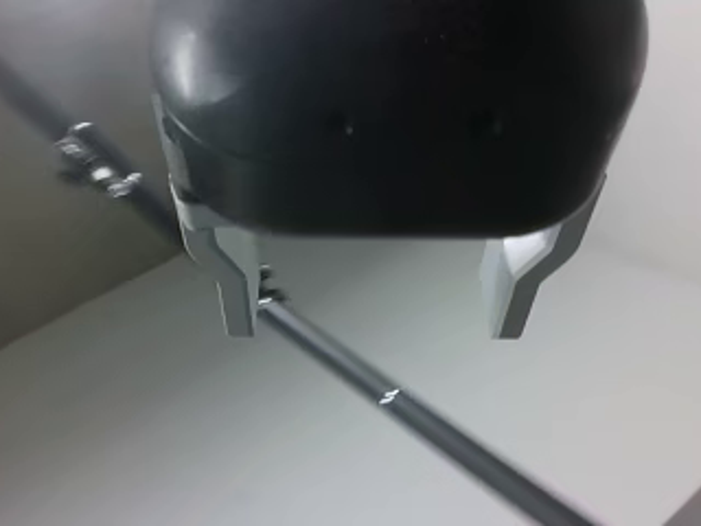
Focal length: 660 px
(1) pixel x=493, y=476 further than 120cm from cam
Solution: no
(2) please estimate depth for pixel x=421, y=470
(in cm)
Solution: about 143cm
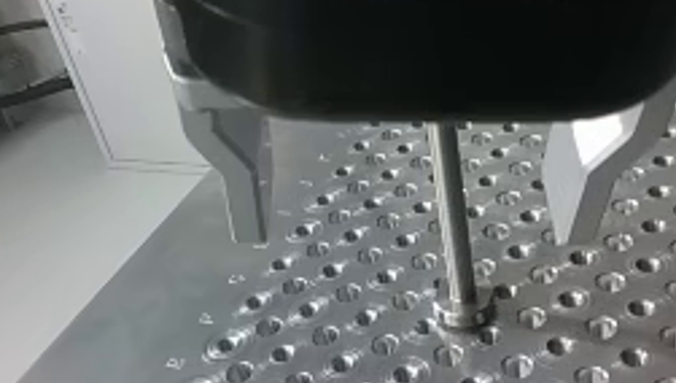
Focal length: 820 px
(3) pixel x=74, y=327 further than 50cm from cam
Solution: no
(4) please estimate depth for pixel x=22, y=149
(in cm)
Solution: about 198cm
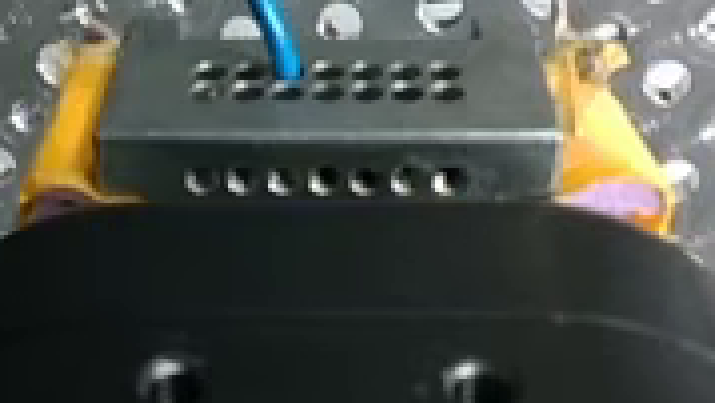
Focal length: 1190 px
(5) pixel x=245, y=225 further than 15cm from cam
Solution: no
(6) please estimate depth for pixel x=705, y=181
(in cm)
Solution: about 24cm
